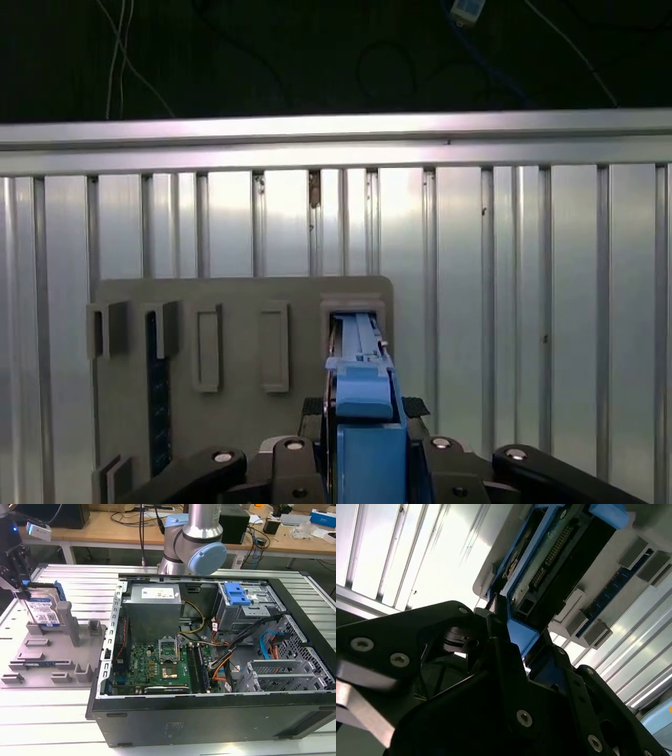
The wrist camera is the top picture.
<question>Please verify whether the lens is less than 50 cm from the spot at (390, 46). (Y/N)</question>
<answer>N</answer>
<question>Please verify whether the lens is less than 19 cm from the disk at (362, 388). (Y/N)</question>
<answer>Y</answer>
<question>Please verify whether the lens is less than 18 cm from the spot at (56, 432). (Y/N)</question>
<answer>N</answer>
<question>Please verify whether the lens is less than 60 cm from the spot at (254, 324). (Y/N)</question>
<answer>Y</answer>
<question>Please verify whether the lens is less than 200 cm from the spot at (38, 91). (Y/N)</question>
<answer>Y</answer>
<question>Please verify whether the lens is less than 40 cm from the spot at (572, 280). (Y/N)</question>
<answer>Y</answer>
